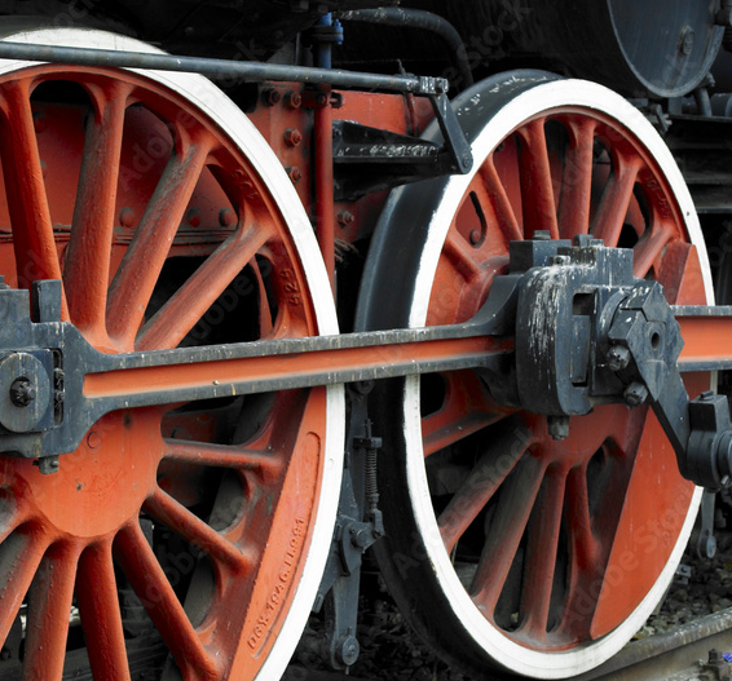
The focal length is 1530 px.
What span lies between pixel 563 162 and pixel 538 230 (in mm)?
447

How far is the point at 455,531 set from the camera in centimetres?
383

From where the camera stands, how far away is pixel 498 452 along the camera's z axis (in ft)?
13.1

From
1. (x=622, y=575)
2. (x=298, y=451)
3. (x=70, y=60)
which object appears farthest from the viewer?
(x=622, y=575)

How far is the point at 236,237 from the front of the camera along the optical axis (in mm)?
3187

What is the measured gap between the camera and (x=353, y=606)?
11.6ft

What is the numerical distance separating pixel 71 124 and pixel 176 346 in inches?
19.5

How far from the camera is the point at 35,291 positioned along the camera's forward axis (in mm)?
2680

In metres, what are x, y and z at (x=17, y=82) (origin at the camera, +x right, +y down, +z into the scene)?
(-0.62, -0.46, 2.69)

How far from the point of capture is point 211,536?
313 cm

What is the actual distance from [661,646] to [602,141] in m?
1.45

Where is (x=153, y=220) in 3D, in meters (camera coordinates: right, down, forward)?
(-0.42, -0.24, 3.01)

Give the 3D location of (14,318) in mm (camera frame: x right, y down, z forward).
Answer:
(-601, -37, 2603)

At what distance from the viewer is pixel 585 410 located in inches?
147

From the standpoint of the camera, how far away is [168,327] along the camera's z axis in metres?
3.02

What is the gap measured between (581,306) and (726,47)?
1.51m

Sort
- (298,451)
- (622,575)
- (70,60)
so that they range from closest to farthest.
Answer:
(70,60)
(298,451)
(622,575)

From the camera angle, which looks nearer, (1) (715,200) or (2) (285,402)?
(2) (285,402)

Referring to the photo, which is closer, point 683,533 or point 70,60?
point 70,60

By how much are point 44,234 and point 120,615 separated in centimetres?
92

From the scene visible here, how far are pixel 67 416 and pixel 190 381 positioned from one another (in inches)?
12.1

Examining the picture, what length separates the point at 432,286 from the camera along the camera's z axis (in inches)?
147
